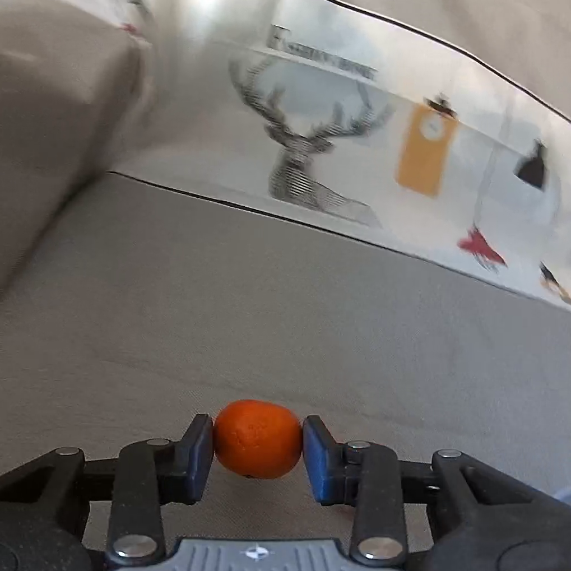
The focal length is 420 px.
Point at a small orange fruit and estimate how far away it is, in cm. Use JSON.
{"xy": [258, 437], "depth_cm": 14.0}
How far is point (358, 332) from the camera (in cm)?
29.6
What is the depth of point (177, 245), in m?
0.30
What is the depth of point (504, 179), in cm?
46.0
